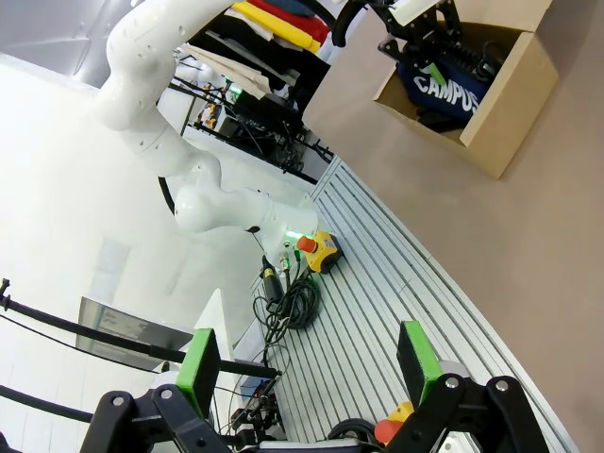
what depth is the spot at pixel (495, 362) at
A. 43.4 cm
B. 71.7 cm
A
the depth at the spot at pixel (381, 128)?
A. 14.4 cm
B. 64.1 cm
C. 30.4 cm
B
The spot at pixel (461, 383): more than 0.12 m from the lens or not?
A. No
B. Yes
A
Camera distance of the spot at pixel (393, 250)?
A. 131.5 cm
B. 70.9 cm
B
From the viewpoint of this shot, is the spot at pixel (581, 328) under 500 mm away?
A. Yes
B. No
A
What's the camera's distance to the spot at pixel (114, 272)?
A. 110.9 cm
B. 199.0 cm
B
